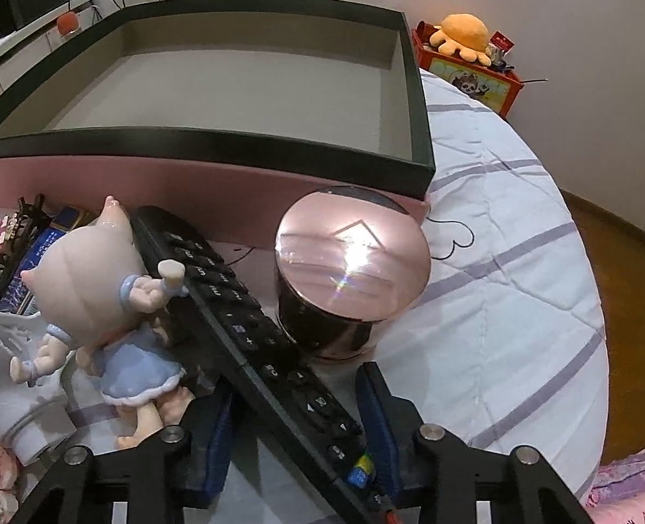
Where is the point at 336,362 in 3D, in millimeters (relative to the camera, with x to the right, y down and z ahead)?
(5, 38, 122)

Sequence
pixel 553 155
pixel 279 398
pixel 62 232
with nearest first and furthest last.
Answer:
1. pixel 279 398
2. pixel 62 232
3. pixel 553 155

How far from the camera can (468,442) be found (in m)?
0.108

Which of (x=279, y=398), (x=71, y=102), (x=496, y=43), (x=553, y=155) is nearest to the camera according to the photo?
(x=279, y=398)

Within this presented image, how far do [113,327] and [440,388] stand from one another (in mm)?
120

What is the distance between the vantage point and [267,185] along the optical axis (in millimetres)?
116

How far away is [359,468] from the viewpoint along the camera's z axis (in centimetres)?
8.1

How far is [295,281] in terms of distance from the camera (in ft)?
0.285

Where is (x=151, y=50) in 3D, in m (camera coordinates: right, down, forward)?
(-0.172, -0.228, 0.265)

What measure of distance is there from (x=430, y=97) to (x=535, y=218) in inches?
5.23

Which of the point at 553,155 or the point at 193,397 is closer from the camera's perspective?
the point at 193,397

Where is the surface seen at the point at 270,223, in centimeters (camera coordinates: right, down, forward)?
(-2.1, -1.6, 13.4)

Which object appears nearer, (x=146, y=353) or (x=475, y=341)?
(x=146, y=353)

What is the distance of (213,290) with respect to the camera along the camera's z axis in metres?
0.101

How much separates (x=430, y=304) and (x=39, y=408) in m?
0.162

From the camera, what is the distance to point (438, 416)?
0.114 metres

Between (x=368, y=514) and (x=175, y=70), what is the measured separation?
12.68 inches

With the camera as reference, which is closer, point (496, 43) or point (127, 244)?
point (127, 244)

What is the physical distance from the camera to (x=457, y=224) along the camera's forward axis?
16.9 cm

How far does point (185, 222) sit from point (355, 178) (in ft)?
0.248

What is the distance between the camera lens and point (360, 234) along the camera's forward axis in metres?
0.097

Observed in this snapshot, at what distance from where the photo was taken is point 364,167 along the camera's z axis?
106mm

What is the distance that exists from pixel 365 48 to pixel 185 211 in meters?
0.236
